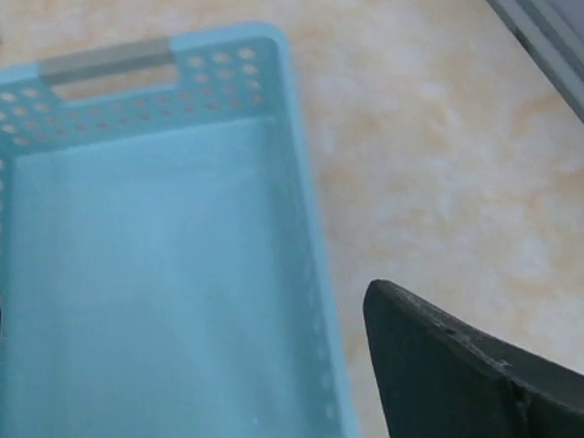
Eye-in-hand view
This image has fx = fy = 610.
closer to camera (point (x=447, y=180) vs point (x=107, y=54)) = point (x=107, y=54)
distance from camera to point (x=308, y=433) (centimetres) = 34.3
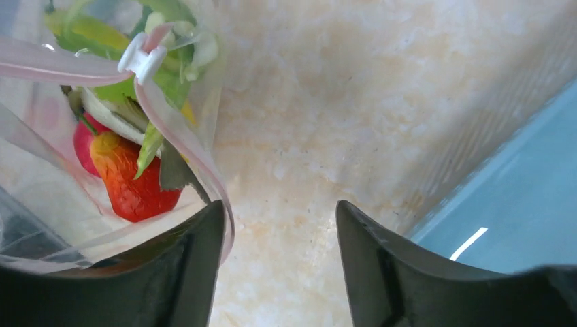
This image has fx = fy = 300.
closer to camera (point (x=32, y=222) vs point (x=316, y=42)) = point (x=316, y=42)
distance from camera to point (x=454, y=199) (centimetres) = 18.1
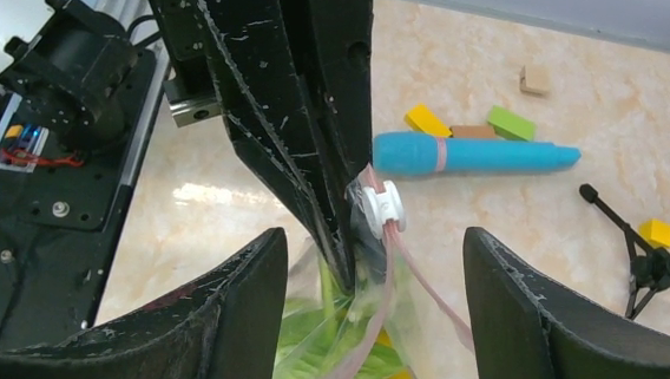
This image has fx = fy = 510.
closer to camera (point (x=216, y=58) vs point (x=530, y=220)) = point (x=216, y=58)
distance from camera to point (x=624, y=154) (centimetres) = 57.5
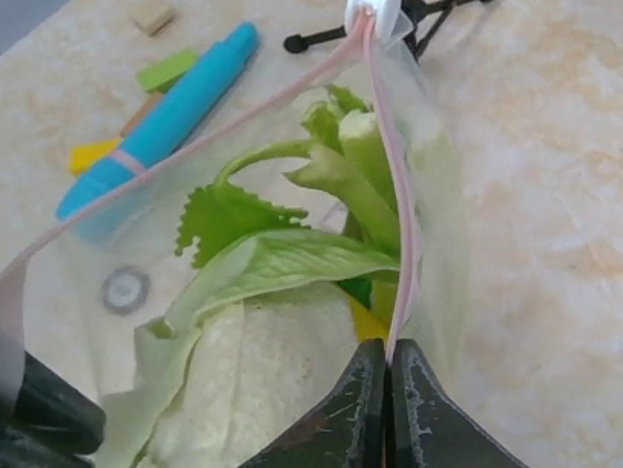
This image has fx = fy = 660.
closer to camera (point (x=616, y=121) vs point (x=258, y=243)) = point (x=258, y=243)
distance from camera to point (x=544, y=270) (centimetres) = 46.5
